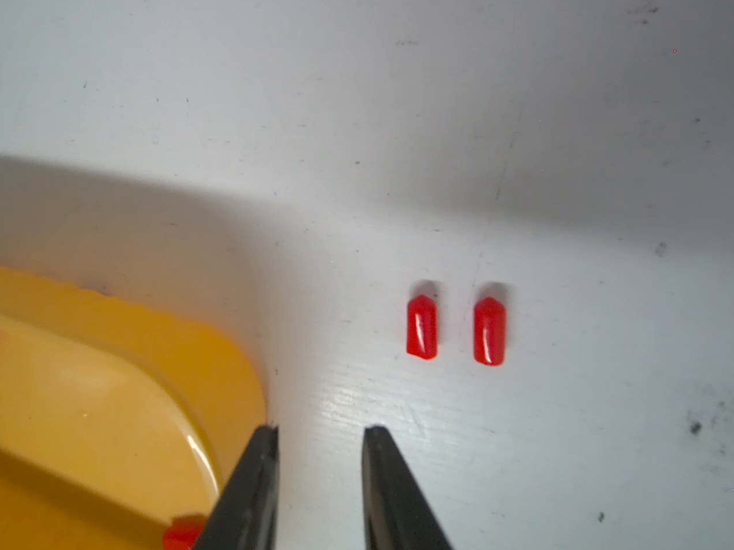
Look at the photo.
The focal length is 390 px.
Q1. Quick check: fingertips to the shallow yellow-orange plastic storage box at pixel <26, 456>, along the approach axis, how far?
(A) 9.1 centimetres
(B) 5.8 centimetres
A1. (A) 9.1 centimetres

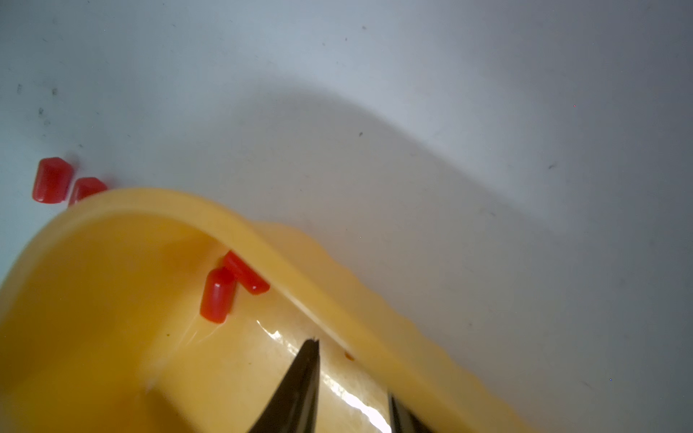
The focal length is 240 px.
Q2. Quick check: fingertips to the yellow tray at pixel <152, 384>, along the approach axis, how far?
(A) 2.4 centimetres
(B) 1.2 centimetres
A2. (B) 1.2 centimetres

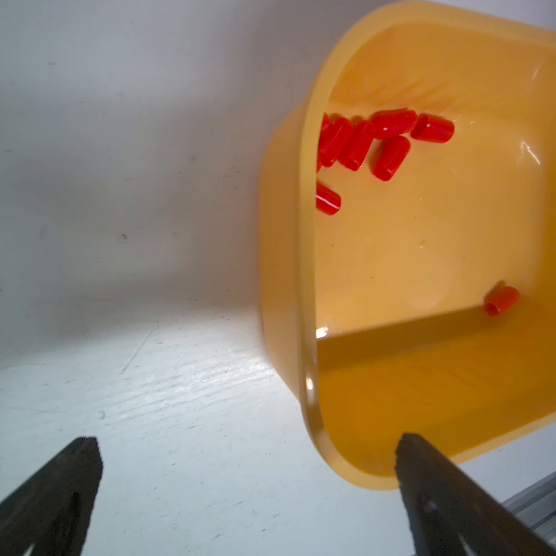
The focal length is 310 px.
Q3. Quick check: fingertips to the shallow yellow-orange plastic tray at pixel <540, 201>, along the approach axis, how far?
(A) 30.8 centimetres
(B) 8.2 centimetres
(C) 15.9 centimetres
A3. (C) 15.9 centimetres

